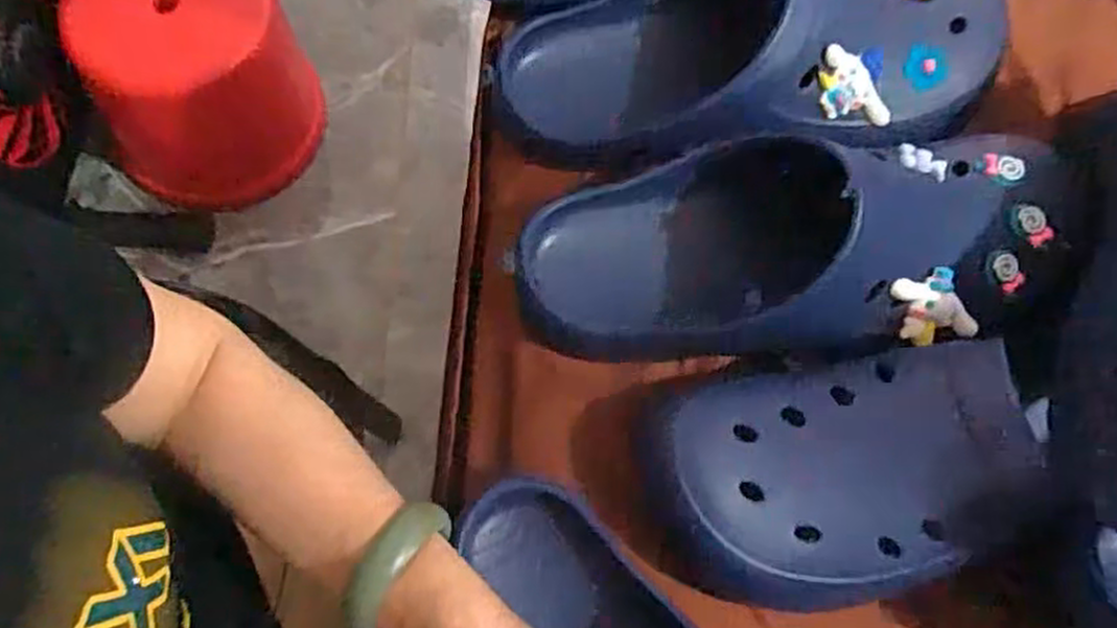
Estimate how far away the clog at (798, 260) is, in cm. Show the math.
Edge pixels: (515, 260), (1080, 231)
Real size ≈ 30.1 cm
Apparent size = √((1080 − 515)² + (260 − 231)²) = 566 px
Focal length ≈ 810 px
Depth = focal length × real size / apparent size = 810 × 30.1 / 566 = 43.1 cm
